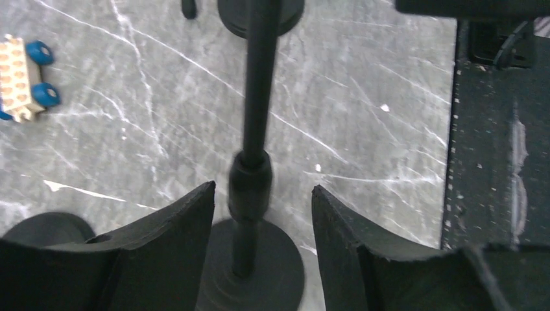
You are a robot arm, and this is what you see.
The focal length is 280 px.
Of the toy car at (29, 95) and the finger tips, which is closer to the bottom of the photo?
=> the finger tips
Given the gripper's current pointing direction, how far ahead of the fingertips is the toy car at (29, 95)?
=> 17.1 cm
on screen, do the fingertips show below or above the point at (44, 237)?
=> above
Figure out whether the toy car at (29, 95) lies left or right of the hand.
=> left
